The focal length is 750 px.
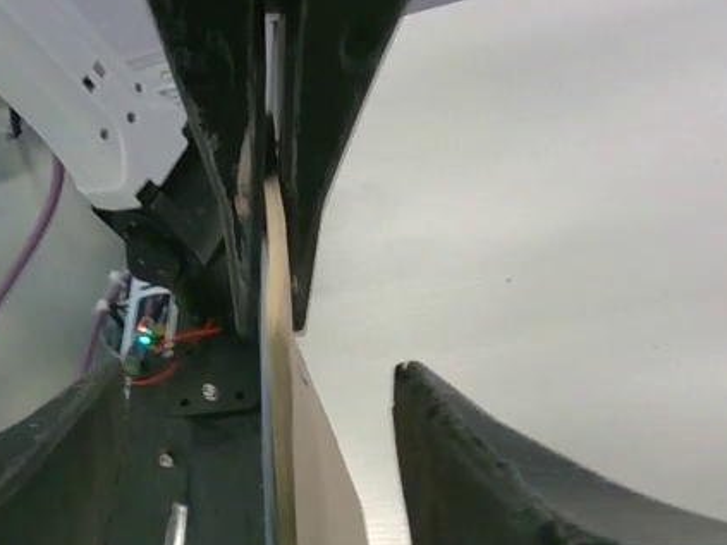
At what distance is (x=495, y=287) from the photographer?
19.58 inches

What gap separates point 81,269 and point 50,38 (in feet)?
0.926

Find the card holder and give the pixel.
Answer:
[317,502]

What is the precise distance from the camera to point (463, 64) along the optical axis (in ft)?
2.044

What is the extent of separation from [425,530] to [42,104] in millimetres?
325

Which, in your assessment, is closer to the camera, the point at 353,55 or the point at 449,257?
the point at 353,55

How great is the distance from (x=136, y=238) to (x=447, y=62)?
1.067 feet

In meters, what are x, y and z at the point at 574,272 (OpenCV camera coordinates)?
(0.131, 0.000, 0.491)

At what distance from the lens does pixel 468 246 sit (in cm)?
52.1

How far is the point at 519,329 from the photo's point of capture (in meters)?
0.476

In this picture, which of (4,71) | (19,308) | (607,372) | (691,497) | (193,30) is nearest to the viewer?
(193,30)

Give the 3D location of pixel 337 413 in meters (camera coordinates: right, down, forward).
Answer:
(-0.017, 0.089, 0.470)

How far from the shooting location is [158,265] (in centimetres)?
44.0

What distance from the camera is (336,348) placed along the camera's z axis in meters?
0.498

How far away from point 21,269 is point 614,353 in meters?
0.436

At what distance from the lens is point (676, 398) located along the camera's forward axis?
1.417 ft

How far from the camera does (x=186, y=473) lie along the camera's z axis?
0.466m

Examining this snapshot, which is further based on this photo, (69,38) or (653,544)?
(69,38)
